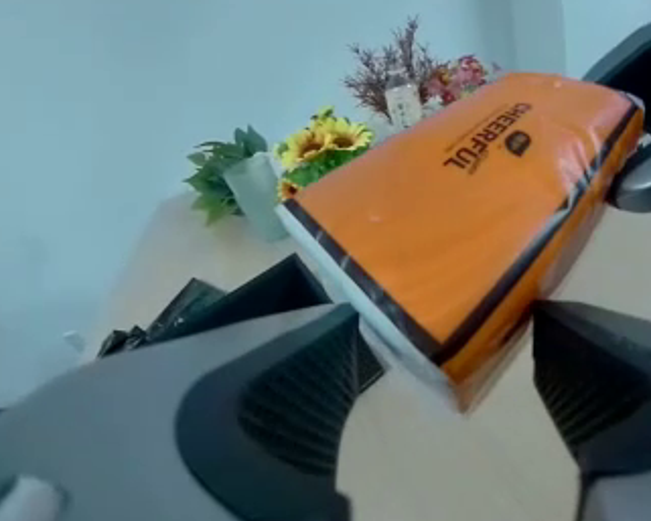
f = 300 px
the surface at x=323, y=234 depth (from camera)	4 inches
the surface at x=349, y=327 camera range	4 inches
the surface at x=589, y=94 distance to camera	3 inches
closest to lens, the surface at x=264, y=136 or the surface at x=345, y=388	the surface at x=345, y=388
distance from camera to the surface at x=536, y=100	3 inches
